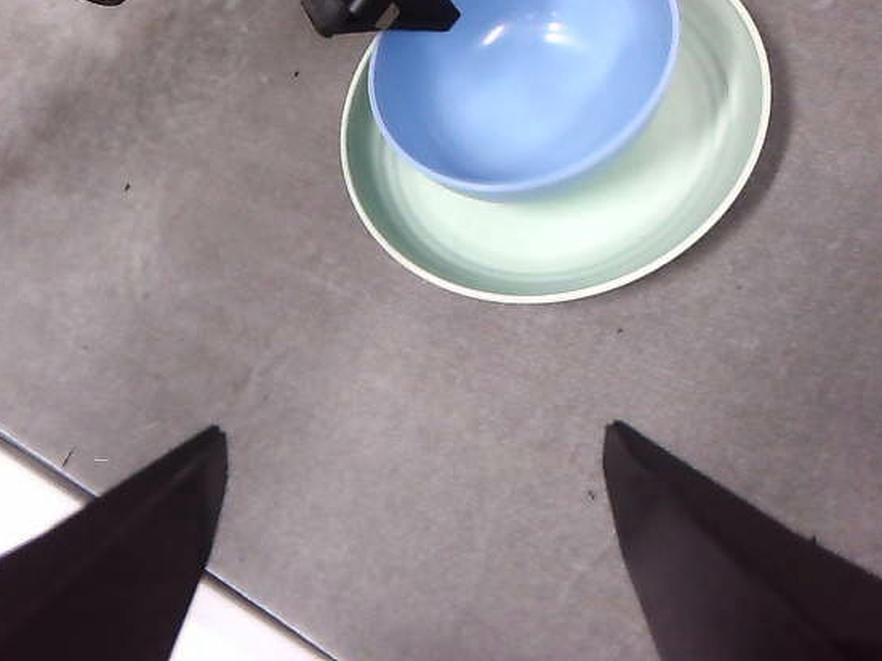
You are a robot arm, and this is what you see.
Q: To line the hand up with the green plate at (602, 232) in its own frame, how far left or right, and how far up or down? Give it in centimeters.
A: right: 8.7 and down: 3.1
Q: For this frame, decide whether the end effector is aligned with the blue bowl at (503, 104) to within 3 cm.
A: No
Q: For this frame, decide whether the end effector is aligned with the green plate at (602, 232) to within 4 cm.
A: No
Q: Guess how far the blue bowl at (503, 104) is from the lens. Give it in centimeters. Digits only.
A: 37.4
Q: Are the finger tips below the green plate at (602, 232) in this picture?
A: Yes
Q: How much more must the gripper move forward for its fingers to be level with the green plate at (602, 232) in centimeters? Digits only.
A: 21.5
